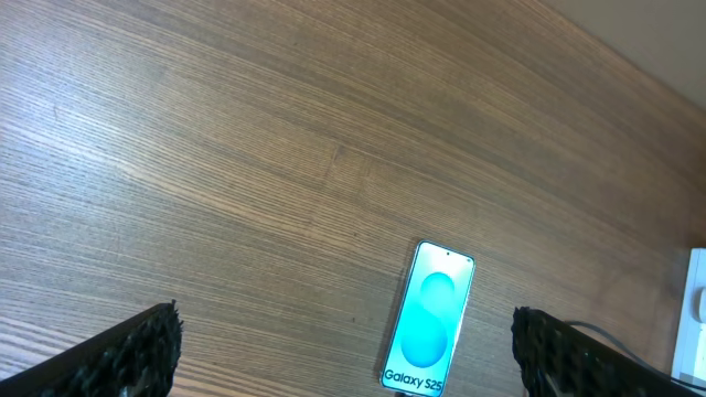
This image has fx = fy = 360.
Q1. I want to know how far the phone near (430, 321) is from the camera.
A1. ~35.7 centimeters.

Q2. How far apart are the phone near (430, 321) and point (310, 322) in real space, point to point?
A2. ~12.1 centimeters.

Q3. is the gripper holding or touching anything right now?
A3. no, nothing

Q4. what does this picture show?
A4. a phone with a lit blue screen reading galaxy s25 lies on a brown wooden table, with two black gripper fingers at the bottom and a cable and a white object at the right.

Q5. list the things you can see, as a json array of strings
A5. ["wooden table", "phone", "black gripper fingers", "black cable", "white object at the right edge"]

